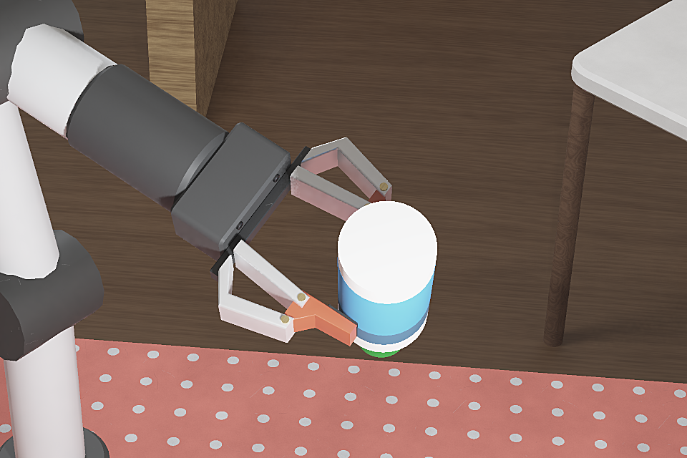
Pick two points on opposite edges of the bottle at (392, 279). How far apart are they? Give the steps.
True span ≈ 4.9 cm
Endpoints: (338, 279), (432, 279)
Span in the image = 432 - 338 = 94 px
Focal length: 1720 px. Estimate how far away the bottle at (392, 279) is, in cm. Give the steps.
Distance from the camera = focal length * true span / span in the image = 1720 * 4.9 / 94 = 89.7 cm
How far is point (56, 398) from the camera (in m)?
1.232
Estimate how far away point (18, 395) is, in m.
1.231
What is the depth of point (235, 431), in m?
1.377
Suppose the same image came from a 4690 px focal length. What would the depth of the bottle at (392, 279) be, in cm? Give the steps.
Distance from the camera = focal length * true span / span in the image = 4690 * 4.9 / 94 = 244.5 cm
